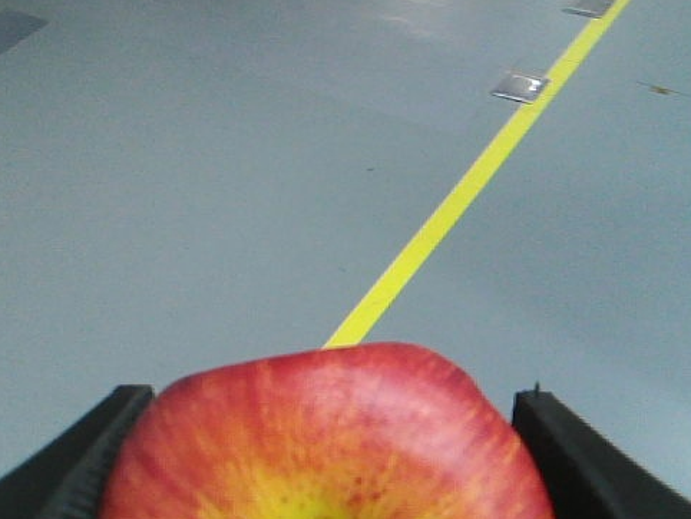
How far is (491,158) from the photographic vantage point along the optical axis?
168.4 cm

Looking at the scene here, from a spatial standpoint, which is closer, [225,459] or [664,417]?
[225,459]

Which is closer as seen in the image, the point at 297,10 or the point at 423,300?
the point at 423,300

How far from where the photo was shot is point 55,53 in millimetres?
2281

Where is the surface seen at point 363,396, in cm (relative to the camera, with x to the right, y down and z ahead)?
(0.2, 1.8, 9.3)

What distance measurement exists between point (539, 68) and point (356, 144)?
0.552m

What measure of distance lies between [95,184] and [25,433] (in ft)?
2.323

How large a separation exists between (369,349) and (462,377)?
14 millimetres

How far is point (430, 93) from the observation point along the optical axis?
188.4 cm

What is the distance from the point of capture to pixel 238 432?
3.59 inches

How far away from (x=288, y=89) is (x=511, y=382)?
1.099 metres

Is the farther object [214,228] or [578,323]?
[214,228]

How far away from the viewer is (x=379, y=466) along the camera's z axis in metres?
0.088

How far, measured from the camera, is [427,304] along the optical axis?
4.625 ft

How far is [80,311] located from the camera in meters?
1.501

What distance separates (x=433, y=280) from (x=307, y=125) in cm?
63.6

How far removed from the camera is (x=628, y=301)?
4.450 ft

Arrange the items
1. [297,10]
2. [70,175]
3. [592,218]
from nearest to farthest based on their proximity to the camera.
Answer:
[592,218] < [70,175] < [297,10]

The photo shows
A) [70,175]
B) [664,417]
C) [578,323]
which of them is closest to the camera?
[664,417]

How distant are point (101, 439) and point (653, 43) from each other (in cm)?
208.7

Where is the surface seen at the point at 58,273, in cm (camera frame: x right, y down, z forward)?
(-64.7, 3.1, 159.0)

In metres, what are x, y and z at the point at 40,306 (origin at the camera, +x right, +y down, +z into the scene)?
(-0.658, 0.101, 1.528)

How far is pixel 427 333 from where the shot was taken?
1364mm
